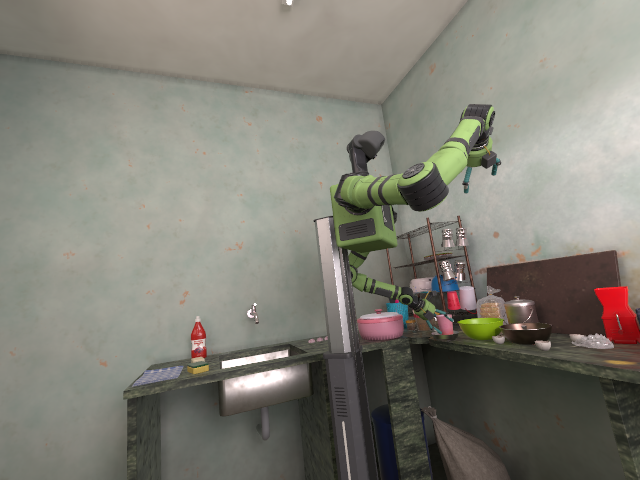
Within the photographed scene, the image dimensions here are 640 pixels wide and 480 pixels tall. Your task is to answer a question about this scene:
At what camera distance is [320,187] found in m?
2.141

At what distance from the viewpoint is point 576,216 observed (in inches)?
47.39

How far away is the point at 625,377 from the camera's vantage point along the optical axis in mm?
733

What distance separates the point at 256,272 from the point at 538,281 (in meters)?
1.483

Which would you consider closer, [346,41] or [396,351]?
[396,351]

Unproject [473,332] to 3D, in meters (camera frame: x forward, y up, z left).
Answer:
(1.241, -0.390, -0.647)

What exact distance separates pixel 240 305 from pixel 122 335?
24.33 inches

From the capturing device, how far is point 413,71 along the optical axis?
6.880 ft

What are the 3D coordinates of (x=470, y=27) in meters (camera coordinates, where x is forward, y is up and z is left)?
(1.638, 1.182, -0.837)

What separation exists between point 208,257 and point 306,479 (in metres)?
1.402

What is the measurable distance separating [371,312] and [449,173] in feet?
5.191

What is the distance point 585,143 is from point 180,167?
203.9 cm

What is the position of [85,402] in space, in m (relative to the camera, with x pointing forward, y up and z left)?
(1.454, -0.803, 1.158)

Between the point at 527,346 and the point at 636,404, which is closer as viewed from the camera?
the point at 636,404

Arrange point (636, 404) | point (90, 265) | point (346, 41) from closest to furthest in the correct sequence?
point (636, 404) < point (90, 265) < point (346, 41)

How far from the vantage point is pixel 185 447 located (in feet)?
5.089

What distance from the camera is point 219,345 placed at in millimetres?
1706

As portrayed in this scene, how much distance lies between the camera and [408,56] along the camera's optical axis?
78.81 inches

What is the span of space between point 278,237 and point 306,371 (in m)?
0.883

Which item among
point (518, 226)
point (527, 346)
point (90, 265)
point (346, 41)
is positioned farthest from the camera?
point (346, 41)

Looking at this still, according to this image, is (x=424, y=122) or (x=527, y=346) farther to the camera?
(x=424, y=122)

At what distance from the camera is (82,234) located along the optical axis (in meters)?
1.596

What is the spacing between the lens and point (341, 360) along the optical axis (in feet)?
3.344
